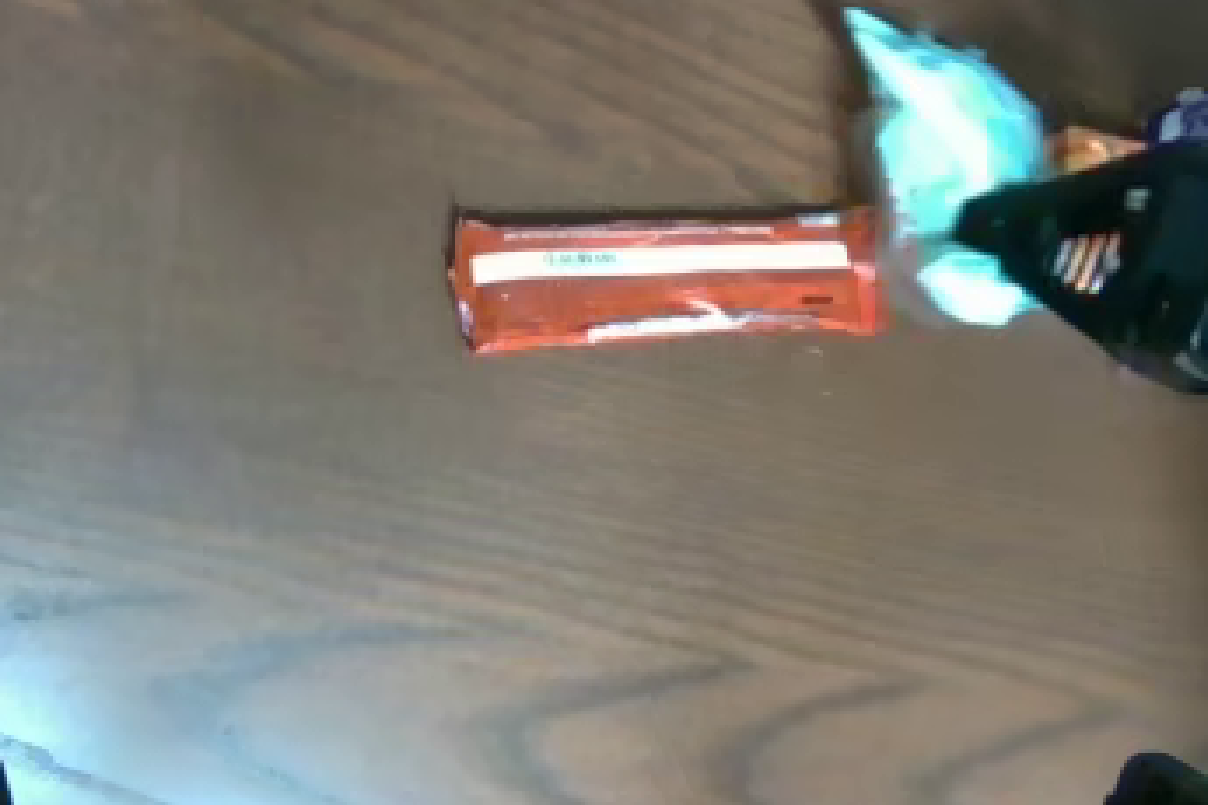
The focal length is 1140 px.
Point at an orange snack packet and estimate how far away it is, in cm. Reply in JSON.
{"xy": [621, 278], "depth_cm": 42.1}
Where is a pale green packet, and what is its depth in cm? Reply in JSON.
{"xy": [954, 117], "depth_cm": 37.7}
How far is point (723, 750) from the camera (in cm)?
45.0
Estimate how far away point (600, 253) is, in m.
0.419
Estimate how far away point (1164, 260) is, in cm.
31.1
